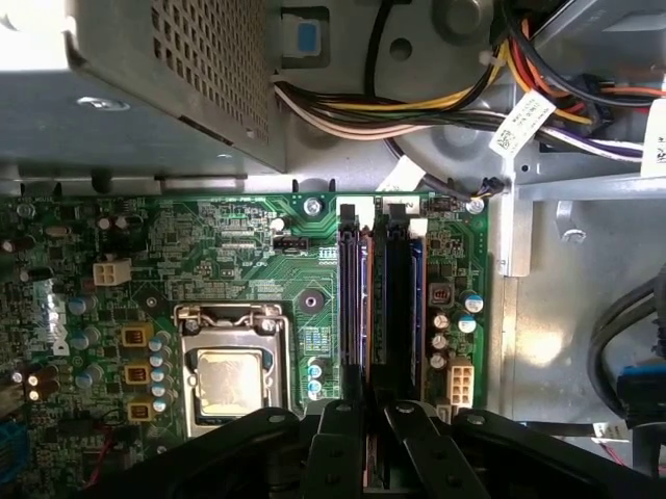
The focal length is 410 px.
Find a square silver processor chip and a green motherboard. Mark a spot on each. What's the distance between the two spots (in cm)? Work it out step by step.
Square silver processor chip: at (230, 390), depth ≈ 19.1 cm
Green motherboard: at (117, 285), depth ≈ 19.1 cm
Gap across the image ≈ 7.2 cm
Depth gap = 19.1 - 19.1 = 0.0 cm
Straight-line distance = √(gap across the image² + depth gap²) = √(7.2² + 0.0²) = 7.2 cm
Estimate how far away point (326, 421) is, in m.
0.107
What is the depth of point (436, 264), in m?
0.185
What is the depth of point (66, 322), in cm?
19.4
